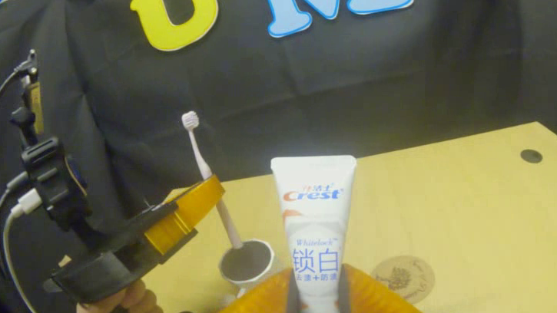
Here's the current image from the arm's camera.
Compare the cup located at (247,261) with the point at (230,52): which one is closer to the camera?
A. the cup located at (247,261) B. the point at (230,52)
A. the cup located at (247,261)
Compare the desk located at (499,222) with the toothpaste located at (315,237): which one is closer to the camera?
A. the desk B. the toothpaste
B. the toothpaste
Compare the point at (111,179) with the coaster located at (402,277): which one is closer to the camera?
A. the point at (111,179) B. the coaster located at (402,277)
B. the coaster located at (402,277)
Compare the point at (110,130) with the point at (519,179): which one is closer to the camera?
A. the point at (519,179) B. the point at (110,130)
A. the point at (519,179)
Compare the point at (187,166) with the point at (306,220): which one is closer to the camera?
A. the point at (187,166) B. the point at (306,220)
B. the point at (306,220)
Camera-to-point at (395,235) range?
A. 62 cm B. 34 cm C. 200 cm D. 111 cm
B. 34 cm
